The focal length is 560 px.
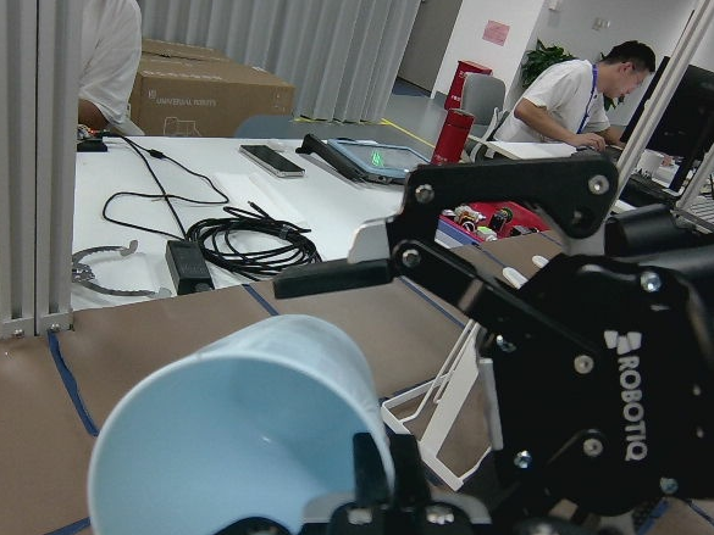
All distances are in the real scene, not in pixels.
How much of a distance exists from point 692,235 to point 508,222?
1.138m

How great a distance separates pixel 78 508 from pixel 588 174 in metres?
0.409

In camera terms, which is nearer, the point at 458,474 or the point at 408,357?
the point at 458,474

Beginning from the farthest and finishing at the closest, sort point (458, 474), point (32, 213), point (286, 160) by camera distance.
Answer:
point (286, 160), point (458, 474), point (32, 213)

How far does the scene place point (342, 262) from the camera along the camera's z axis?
6.68 inches

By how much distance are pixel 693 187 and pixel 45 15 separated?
6.019 feet

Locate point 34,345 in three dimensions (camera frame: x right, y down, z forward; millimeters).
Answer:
(-295, 72, 514)

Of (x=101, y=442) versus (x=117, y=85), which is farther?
(x=117, y=85)

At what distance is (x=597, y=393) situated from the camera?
163mm

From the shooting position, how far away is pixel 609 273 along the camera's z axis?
160 millimetres

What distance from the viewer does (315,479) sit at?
19.5 centimetres

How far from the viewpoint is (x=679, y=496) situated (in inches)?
6.29

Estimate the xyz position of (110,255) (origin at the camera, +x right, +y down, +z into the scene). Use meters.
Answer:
(-0.356, -0.018, 0.812)

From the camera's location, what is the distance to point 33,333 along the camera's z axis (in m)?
0.520

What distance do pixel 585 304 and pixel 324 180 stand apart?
1182mm

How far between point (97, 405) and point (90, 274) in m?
0.306

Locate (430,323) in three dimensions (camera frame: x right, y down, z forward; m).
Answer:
(0.097, 0.074, 0.749)

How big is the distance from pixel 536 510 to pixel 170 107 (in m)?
2.884

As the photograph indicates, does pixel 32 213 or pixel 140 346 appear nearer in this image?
pixel 32 213

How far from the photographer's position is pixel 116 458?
0.158 m

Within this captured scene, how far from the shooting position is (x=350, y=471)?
7.57 inches

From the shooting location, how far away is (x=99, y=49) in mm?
1403

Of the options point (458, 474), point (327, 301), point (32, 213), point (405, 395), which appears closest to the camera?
point (32, 213)
